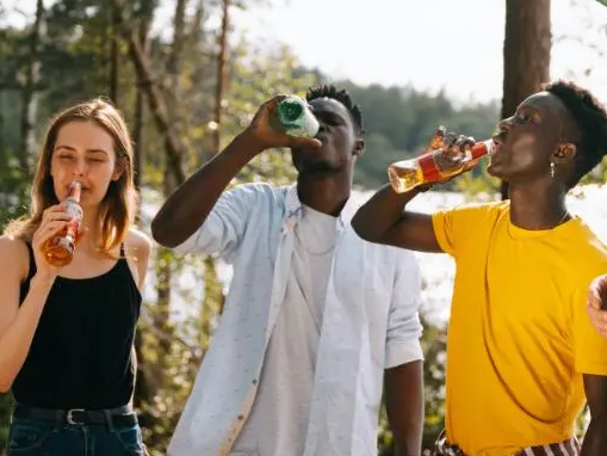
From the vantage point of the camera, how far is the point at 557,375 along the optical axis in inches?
131

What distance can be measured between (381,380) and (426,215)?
552 mm

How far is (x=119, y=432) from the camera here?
338cm

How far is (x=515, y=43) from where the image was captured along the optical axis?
5.72 metres

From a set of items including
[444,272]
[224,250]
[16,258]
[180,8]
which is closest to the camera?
[16,258]

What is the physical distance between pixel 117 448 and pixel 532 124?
139 cm

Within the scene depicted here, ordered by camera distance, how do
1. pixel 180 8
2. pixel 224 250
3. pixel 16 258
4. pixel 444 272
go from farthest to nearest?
1. pixel 180 8
2. pixel 444 272
3. pixel 224 250
4. pixel 16 258

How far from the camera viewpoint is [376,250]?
3.94 m

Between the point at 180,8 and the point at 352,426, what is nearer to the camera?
the point at 352,426

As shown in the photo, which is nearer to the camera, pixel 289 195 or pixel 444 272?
pixel 289 195

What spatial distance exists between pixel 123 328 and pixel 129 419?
242mm

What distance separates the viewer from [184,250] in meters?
3.80

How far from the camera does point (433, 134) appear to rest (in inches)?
145

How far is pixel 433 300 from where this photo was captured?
393 inches

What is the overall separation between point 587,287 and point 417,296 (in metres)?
0.87

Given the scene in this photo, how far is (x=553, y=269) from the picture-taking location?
3.31 meters

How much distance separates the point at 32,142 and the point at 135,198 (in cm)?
1170

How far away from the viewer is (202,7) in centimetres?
1396

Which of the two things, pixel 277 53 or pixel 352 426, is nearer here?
pixel 352 426

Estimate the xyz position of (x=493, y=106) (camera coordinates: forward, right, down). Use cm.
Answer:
(965, 140, -89)

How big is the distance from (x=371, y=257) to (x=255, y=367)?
0.49m

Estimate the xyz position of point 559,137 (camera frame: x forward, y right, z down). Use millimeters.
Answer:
(3483, 680, -239)

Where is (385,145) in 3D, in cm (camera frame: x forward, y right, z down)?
(1080, 68, -69)
